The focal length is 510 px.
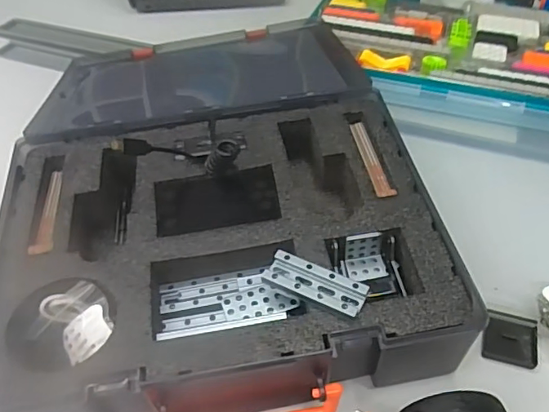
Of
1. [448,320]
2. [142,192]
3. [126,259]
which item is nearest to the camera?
[448,320]

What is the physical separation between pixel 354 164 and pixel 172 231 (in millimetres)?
143

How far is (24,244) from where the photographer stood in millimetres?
366

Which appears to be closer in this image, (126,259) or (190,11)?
(126,259)

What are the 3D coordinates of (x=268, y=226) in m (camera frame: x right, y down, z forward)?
(-0.004, 0.014, 0.356)

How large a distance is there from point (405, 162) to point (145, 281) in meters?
0.208

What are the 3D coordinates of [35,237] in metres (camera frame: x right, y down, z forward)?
(-0.168, 0.023, 0.372)

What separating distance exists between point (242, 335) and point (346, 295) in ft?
0.222

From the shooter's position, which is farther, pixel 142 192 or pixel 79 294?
pixel 142 192

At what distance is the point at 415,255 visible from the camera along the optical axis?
0.333 m

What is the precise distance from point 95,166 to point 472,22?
0.517 m

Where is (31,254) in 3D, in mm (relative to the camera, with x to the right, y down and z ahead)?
(-164, 33, 356)

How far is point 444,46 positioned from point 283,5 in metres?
0.284

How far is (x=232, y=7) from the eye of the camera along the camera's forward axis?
0.788 meters

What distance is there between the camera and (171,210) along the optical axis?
37.9 cm

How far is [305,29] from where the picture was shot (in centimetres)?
61.6

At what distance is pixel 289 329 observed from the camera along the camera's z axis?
0.992 feet

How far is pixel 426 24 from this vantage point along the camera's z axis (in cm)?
66.0

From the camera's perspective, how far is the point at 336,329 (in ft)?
0.987

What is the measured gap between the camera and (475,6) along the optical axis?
69.8cm

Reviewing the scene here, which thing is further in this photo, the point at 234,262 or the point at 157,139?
the point at 157,139

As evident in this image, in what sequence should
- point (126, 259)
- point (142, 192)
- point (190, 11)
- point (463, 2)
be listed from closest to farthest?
point (126, 259) < point (142, 192) < point (463, 2) < point (190, 11)

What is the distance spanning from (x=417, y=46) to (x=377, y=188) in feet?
1.005
